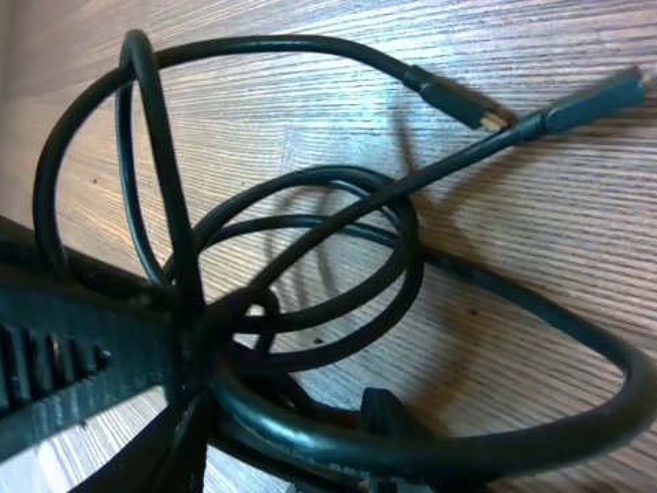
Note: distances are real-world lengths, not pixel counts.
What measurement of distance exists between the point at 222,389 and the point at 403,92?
126mm

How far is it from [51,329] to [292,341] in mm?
118

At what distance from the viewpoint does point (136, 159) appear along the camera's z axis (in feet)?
1.00

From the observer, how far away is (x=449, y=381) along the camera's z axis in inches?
5.95

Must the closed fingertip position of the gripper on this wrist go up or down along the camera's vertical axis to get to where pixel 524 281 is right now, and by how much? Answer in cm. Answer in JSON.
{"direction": "up", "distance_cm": 2.4}

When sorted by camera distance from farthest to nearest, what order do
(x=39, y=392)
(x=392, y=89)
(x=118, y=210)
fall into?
(x=118, y=210) → (x=392, y=89) → (x=39, y=392)

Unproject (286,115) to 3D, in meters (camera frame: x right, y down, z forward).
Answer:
(-0.020, -0.061, 0.205)

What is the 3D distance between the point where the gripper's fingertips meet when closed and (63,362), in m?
0.05

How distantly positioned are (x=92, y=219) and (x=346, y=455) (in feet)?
1.17

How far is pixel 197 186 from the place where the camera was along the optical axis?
252 millimetres

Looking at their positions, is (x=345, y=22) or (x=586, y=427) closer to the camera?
(x=586, y=427)

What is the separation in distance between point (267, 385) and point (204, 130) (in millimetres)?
173

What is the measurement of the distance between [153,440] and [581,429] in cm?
6.3

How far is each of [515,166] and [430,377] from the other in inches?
2.92

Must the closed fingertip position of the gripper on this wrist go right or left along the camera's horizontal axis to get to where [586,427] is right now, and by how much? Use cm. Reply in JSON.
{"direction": "right", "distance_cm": 4.5}

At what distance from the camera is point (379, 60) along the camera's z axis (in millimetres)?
159

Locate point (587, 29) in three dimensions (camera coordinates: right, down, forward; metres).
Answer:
(0.071, -0.060, 0.128)

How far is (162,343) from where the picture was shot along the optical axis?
0.10 m

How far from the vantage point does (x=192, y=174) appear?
257 millimetres

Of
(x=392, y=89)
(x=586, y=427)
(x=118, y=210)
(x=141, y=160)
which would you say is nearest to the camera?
(x=586, y=427)

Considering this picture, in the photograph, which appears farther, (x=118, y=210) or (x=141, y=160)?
(x=118, y=210)

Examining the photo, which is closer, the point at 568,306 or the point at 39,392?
the point at 39,392

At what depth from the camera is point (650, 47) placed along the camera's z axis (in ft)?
0.39

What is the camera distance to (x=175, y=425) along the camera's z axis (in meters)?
0.07

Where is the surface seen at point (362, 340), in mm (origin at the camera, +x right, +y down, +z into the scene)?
(10, 29, 139)

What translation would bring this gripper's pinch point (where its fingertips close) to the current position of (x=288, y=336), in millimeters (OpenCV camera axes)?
(-10, 5, 103)

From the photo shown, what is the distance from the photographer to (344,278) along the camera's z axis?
0.18 m
